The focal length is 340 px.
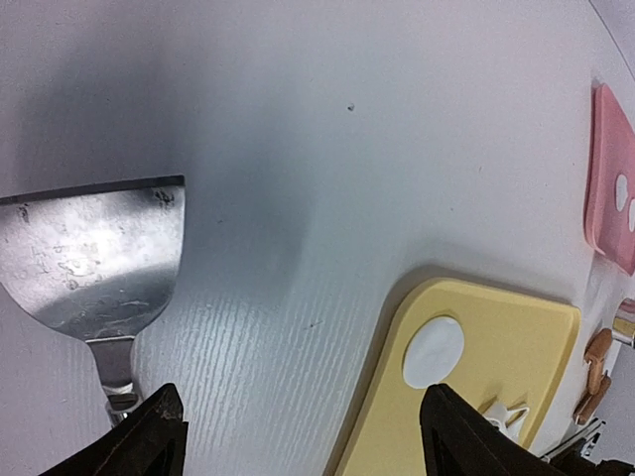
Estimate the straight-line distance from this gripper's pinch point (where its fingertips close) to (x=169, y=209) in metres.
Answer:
0.081

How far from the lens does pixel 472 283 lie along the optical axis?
0.211 metres

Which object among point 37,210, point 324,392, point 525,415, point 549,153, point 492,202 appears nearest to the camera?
point 37,210

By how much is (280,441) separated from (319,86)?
0.670 ft

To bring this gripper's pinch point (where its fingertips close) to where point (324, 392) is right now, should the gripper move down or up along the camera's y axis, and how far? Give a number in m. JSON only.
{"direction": "down", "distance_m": 0.044}

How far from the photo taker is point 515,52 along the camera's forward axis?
0.224m

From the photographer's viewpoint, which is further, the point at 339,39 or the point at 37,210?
the point at 339,39

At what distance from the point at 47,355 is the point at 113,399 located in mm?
41

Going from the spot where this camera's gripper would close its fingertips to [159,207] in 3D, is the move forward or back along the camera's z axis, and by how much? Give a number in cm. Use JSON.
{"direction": "forward", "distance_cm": 1.9}

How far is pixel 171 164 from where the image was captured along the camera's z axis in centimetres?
14.0

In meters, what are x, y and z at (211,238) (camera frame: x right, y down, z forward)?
(-0.045, 0.003, 0.151)

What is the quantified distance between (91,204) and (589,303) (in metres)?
0.522

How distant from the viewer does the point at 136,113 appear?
13.1cm

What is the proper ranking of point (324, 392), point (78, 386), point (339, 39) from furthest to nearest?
point (324, 392)
point (339, 39)
point (78, 386)

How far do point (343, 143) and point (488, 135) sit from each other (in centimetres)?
12.3

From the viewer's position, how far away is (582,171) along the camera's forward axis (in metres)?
0.287

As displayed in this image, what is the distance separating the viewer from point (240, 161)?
6.00 inches

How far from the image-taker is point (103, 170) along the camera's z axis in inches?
5.07

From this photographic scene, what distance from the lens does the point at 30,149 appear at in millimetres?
113

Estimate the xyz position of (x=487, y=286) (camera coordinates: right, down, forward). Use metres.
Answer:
(0.128, 0.039, 0.217)

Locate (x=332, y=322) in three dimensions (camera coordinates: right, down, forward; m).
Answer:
(0.013, 0.050, 0.181)

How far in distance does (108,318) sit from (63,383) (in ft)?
0.171

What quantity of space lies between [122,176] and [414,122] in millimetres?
160

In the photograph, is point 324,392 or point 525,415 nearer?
point 324,392

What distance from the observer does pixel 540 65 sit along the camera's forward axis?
0.240m

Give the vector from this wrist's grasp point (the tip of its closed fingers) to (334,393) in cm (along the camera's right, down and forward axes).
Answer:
(1.5, 4.6, 9.5)

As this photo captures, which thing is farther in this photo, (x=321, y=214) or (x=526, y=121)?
(x=526, y=121)
